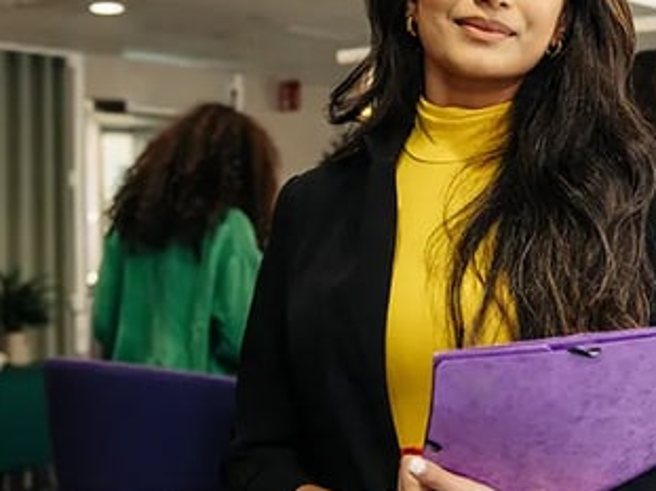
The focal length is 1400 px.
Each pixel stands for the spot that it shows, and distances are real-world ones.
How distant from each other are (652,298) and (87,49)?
6768 millimetres

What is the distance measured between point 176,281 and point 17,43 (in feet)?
14.6

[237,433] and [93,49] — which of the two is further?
[93,49]

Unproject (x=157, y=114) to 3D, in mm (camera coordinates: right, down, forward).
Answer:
(-993, -768, 8382)

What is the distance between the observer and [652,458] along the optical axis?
44.6 inches

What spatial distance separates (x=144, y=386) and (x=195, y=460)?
0.18 meters

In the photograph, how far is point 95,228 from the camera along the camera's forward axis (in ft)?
26.5

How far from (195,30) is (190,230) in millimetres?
3746

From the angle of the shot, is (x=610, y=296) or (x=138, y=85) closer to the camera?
(x=610, y=296)

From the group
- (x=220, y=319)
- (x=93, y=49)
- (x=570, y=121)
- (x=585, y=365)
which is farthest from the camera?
(x=93, y=49)

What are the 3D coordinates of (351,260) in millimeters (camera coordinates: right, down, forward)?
(20, 13, 1213)

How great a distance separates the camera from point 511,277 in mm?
1159

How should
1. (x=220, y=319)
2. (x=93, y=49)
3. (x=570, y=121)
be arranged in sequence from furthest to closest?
(x=93, y=49) > (x=220, y=319) > (x=570, y=121)

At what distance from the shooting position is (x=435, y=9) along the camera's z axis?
1.21m

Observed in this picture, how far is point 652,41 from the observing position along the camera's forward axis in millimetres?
6668

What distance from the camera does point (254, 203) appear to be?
3.34m

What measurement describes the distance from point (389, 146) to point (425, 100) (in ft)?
0.19

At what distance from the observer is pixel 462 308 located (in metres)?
1.17

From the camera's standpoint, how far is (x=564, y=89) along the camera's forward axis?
4.01 ft

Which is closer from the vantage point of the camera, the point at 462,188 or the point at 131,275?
the point at 462,188

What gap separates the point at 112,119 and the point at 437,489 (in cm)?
732

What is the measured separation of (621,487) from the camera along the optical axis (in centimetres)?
114

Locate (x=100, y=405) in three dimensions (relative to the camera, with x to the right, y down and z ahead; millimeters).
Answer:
(-459, 326, 2930)
